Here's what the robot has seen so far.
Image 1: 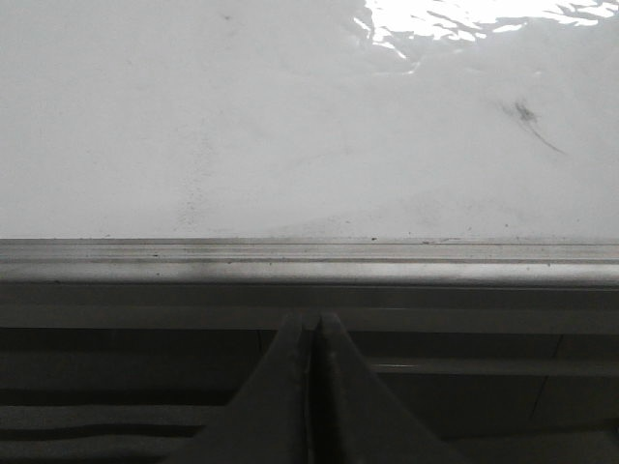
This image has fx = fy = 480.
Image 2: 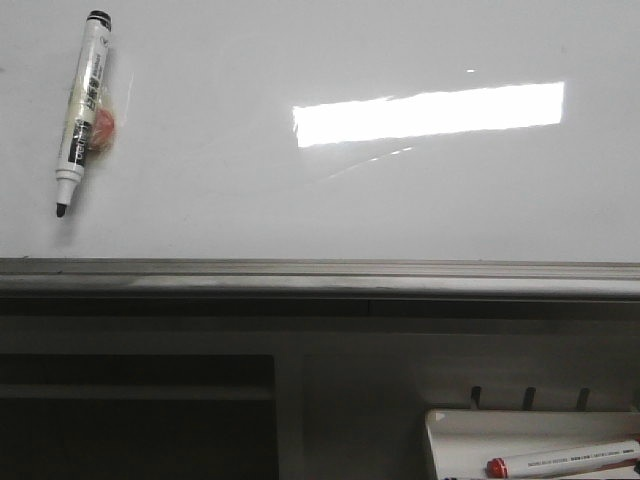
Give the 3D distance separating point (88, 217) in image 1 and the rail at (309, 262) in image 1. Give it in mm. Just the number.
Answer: 101
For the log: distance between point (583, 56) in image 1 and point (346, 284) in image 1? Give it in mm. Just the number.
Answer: 144
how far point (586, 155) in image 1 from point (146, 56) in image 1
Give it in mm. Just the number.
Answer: 199
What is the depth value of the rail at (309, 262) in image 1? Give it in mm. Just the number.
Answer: 206
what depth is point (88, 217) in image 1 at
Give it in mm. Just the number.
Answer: 213
